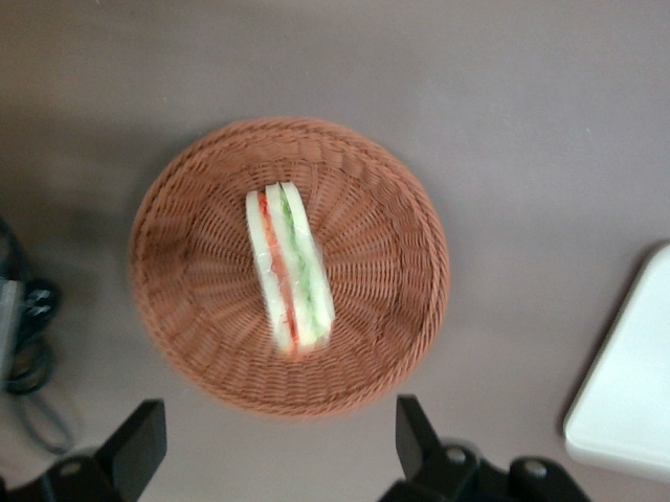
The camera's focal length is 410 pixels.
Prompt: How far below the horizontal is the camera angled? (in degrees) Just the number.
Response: 74

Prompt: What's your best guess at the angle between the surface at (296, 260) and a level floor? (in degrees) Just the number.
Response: 44

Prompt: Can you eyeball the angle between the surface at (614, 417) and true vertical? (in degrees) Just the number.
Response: 89

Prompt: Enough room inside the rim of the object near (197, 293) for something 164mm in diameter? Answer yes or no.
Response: yes

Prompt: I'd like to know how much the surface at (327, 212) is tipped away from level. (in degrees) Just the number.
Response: 9

